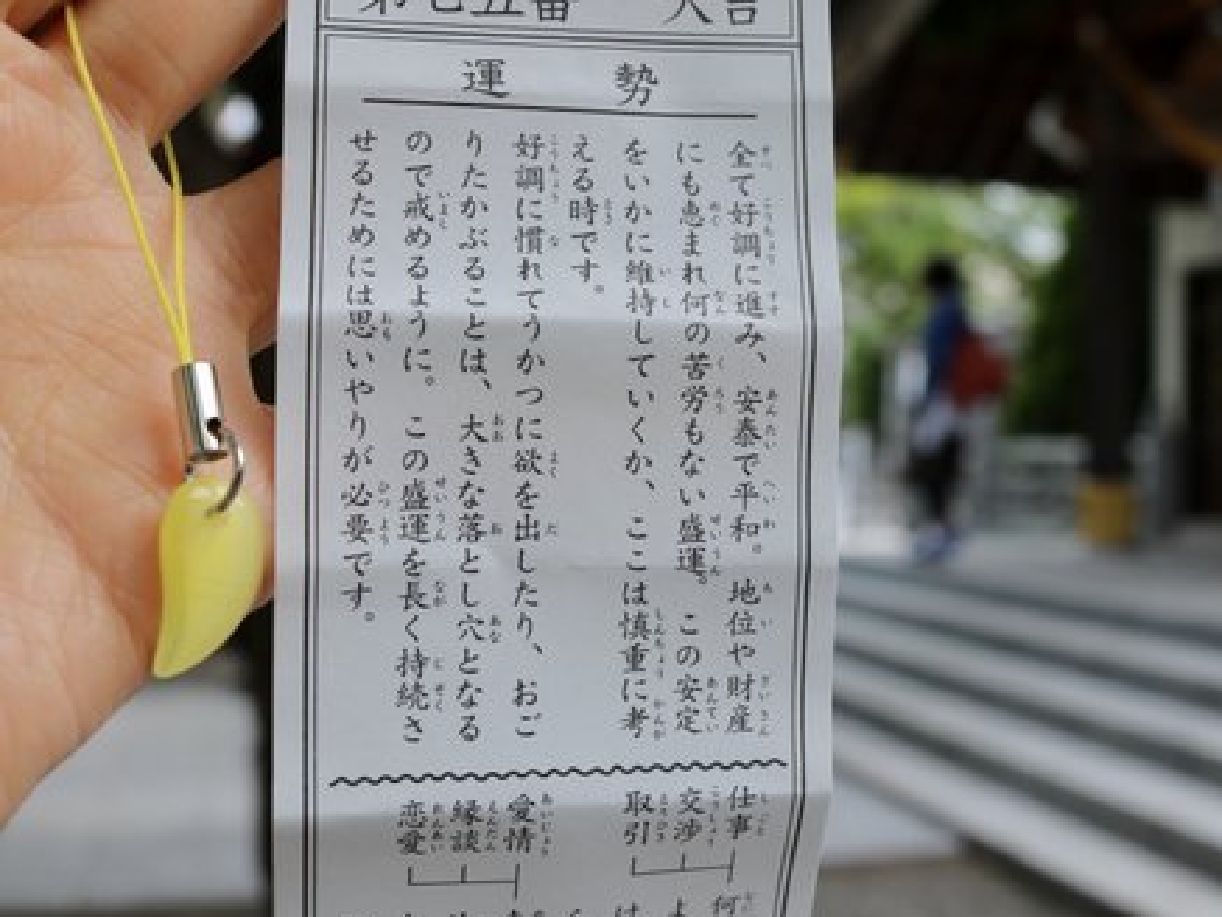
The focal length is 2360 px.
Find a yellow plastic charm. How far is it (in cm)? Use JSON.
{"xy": [194, 507], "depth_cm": 26.7}
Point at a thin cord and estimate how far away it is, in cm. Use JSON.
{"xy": [141, 230], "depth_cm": 27.1}
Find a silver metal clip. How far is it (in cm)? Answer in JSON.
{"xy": [205, 426], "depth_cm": 26.8}
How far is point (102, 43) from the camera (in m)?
0.273
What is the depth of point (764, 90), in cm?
27.6
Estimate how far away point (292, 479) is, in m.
0.270
